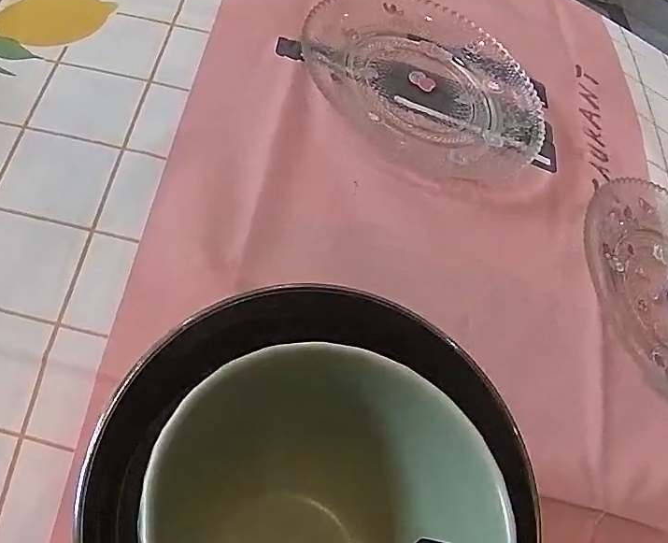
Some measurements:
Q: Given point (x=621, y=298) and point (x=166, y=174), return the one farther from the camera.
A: point (x=621, y=298)
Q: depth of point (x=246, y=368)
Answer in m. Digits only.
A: 0.163
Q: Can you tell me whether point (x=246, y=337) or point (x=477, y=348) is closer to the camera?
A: point (x=246, y=337)
